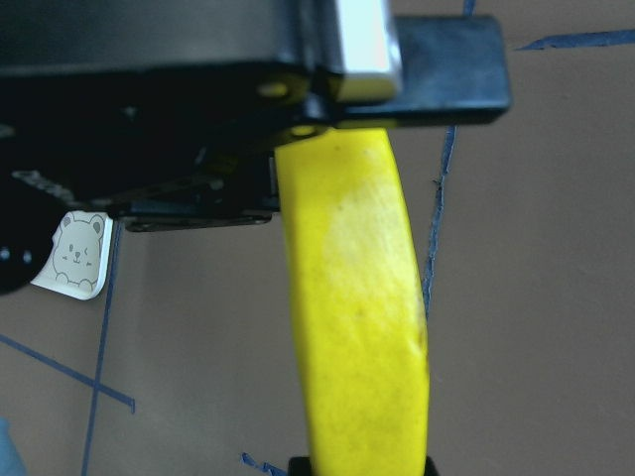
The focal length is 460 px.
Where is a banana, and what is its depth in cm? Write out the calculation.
Position in the image: (360, 336)
Edge pixels: (291, 311), (422, 298)
Apparent size = sqrt((422 - 291)**2 + (311 - 298)**2) = 132 px
True size ~ 3.2 cm
Distance from the camera = focal length * true size / apparent size = 460 * 3.2 / 132 = 11.2 cm
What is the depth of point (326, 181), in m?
0.112
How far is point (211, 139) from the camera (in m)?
0.088
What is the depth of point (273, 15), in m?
0.068
